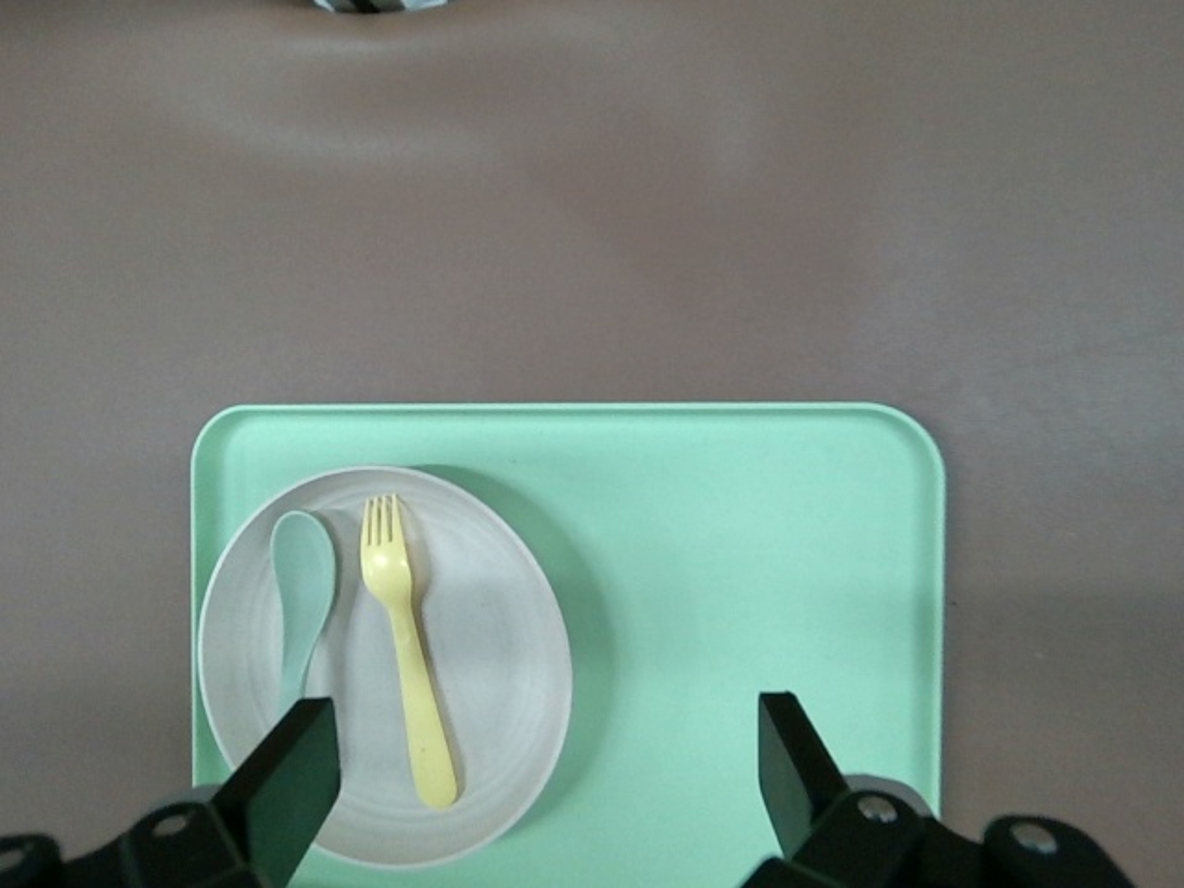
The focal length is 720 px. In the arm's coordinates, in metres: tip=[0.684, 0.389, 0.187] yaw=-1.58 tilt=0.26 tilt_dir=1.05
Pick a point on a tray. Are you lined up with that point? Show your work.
Tray: at (739, 554)
Going straight down, the gripper lands at: (657, 574)
Error right in the picture ≈ 0.039 m
Error up in the picture ≈ 0.010 m
Picture right, in the arm's axes = (cos(yaw), sin(yaw)) = (cos(-1.58), sin(-1.58)) = (-0.009, -1.000)
Picture up, in the arm's axes = (-sin(yaw), cos(yaw)) = (1.000, -0.009)
Move = error right × picture right + error up × picture up = 0.039 × (-0.009, -1.000) + 0.010 × (1.000, -0.009) = (0.010, -0.039) m
Goal = tip + move = (0.684, 0.389) + (0.010, -0.039) = (0.694, 0.350) m
Distance to move = √(0.010² + (-0.039)²) = 0.040 m
Lined up (within 0.02 m)? 0.040 ≥ 0.02, so no
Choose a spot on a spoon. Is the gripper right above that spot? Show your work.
Spoon: at (300, 602)
Going straight down, the gripper lands at: (657, 574)
Error right in the picture ≈ -0.189 m
Error up in the picture ≈ -0.018 m
Picture right, in the arm's axes = (cos(yaw), sin(yaw)) = (cos(-1.58), sin(-1.58)) = (-0.009, -1.000)
Picture up, in the arm's axes = (-sin(yaw), cos(yaw)) = (1.000, -0.009)
Move = error right × picture right + error up × picture up = -0.189 × (-0.009, -1.000) + (-0.018) × (1.000, -0.009) = (-0.016, 0.189) m
Goal = tip + move = (0.684, 0.389) + (-0.016, 0.189) = (0.668, 0.578) m
Distance to move = √((-0.016)² + 0.189²) = 0.190 m
Lined up (within 0.02 m)? 0.190 ≥ 0.02, so no
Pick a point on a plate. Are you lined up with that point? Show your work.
Plate: at (500, 648)
Going straight down, the gripper lands at: (657, 574)
Error right in the picture ≈ -0.079 m
Error up in the picture ≈ -0.038 m
Picture right, in the arm's axes = (cos(yaw), sin(yaw)) = (cos(-1.58), sin(-1.58)) = (-0.009, -1.000)
Picture up, in the arm's axes = (-sin(yaw), cos(yaw)) = (1.000, -0.009)
Move = error right × picture right + error up × picture up = -0.079 × (-0.009, -1.000) + (-0.038) × (1.000, -0.009) = (-0.037, 0.079) m
Goal = tip + move = (0.684, 0.389) + (-0.037, 0.079) = (0.647, 0.468) m
Distance to move = √((-0.037)² + 0.079²) = 0.087 m
Lined up (within 0.02 m)? 0.087 ≥ 0.02, so no
